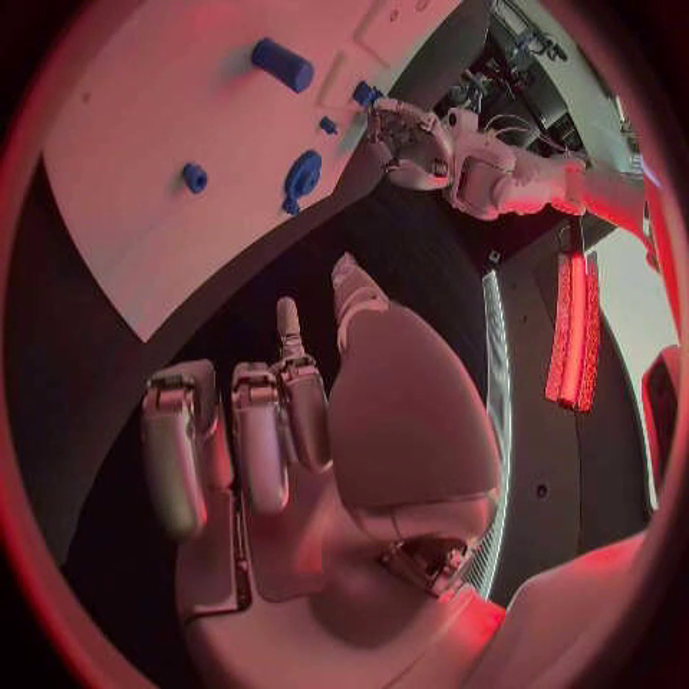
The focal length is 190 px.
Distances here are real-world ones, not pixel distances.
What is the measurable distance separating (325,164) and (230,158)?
190 millimetres

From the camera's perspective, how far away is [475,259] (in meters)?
2.16

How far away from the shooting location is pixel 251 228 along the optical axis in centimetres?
21.7

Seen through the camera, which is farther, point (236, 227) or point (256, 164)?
point (236, 227)

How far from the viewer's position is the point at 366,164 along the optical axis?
1.327 ft

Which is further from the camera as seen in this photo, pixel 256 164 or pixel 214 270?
pixel 214 270

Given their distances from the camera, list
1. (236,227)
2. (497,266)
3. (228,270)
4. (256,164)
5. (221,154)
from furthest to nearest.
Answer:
(497,266), (228,270), (236,227), (256,164), (221,154)

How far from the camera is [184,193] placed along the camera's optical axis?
0.09m

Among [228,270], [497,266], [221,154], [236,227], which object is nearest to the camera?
[221,154]

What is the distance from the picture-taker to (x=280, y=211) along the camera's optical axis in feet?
0.82

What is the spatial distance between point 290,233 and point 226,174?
0.25 m

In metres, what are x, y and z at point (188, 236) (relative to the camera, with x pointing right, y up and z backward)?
(-0.129, 0.074, -0.126)

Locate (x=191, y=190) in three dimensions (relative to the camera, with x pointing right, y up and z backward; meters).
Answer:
(-0.089, 0.074, -0.082)

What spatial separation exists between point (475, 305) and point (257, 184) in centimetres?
229.2

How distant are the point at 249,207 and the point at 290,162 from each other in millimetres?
64

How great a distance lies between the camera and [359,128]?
9.35 inches

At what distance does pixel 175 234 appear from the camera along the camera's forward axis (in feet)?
0.36

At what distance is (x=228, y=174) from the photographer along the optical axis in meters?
0.12

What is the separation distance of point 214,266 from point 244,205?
0.229 feet

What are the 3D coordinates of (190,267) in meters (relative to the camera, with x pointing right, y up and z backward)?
(-0.150, 0.061, -0.154)

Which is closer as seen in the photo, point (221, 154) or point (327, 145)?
point (221, 154)

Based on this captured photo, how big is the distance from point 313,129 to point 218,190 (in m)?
0.12

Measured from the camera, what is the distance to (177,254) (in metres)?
0.12
